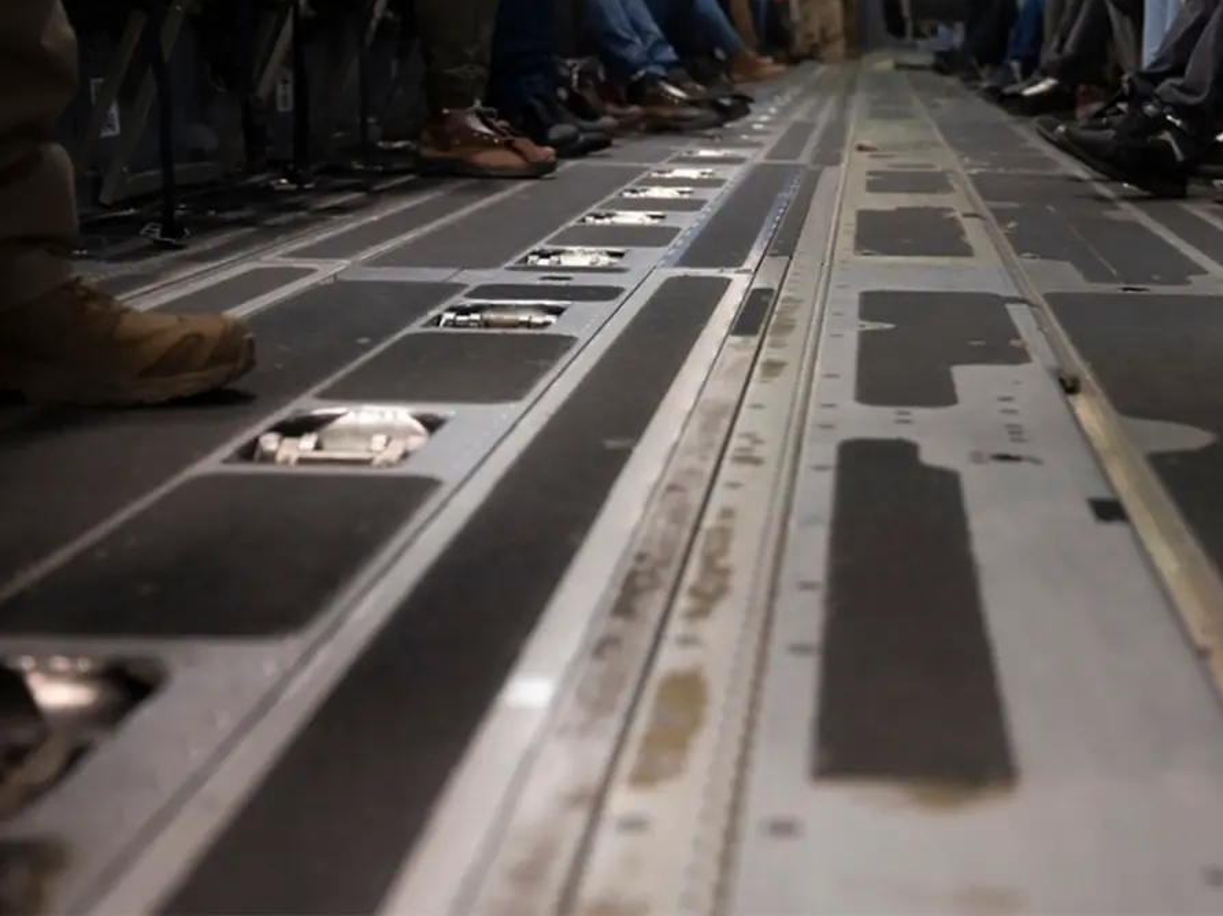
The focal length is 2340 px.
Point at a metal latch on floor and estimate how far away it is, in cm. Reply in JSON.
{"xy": [347, 437], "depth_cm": 243.9}
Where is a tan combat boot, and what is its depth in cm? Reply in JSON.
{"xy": [480, 148], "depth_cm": 407.1}
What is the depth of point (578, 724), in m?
2.005
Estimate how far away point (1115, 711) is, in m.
2.026
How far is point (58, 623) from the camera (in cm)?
210.4
